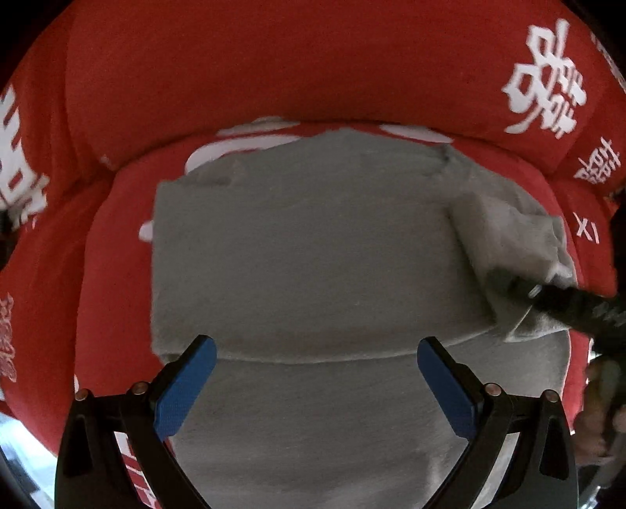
Find the real distance, not the image one, between the spot at [163, 389] and the spot at [306, 248]. [metres] -> 0.141 m
Estimate the distance between the camera and the spot at [306, 248]. [metres] -> 0.184 m
How far back from the lens is the spot at [163, 389]? [metres] -> 0.065 m
Quick one: depth of the spot at [179, 377]? [metres] -> 0.074 m
From where this photo was taken, how far away is the spot at [484, 185]? [metres] -> 0.220 m
Let me know the depth of the spot at [266, 104]. [metres] -> 0.217 m
